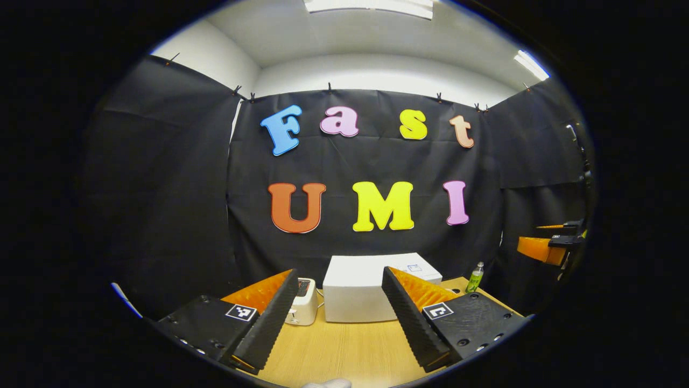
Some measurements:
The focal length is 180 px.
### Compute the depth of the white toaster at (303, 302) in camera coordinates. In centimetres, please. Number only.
47.7

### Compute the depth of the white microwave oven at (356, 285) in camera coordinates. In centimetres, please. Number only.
48.7

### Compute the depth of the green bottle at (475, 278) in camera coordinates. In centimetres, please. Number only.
54.3

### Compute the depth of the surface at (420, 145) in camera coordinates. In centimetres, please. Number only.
95.3

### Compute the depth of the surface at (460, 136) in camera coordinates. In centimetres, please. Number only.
94.1

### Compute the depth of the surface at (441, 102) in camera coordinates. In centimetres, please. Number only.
98.7

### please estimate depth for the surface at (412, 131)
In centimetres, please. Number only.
97.0

